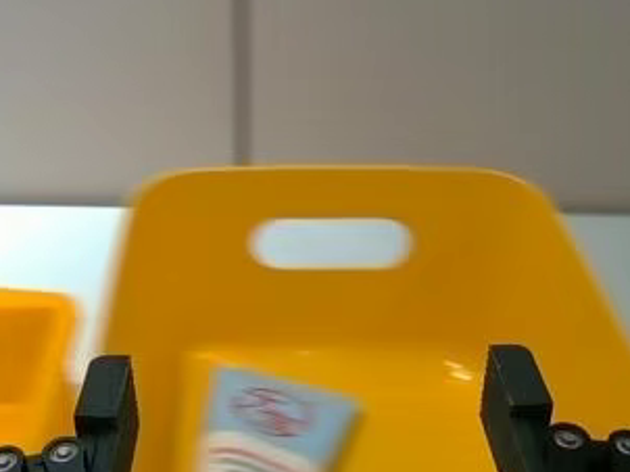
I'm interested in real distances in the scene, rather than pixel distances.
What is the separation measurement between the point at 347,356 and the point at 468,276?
74mm

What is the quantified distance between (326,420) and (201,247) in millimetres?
104

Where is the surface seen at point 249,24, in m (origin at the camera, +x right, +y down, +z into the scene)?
(-0.037, -0.118, 0.465)

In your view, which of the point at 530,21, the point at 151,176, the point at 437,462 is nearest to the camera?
the point at 437,462

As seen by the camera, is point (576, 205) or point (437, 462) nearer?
point (437, 462)

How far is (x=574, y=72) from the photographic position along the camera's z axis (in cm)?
47.8

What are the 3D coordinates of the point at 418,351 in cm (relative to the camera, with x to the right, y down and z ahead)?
(5.2, 5.9, 41.7)

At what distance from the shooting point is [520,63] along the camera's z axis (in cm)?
47.7

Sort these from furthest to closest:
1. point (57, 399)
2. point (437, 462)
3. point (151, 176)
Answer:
point (151, 176) > point (437, 462) > point (57, 399)

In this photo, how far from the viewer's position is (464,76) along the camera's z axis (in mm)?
481

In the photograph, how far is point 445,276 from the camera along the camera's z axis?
394mm

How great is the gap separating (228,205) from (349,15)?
0.15 m

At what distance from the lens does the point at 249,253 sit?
38.2cm

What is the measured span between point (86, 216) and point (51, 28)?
0.415 feet

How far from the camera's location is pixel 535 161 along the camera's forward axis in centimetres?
51.4

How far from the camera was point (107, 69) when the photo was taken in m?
0.48

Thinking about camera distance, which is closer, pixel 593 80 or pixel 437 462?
pixel 437 462

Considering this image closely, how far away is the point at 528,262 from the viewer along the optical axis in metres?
0.37

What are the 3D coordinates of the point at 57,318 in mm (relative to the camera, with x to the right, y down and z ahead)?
(-119, 38, 372)

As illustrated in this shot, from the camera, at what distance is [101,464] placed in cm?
14.7

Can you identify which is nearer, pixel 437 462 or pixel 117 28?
pixel 437 462

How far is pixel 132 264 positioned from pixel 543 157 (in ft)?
0.93
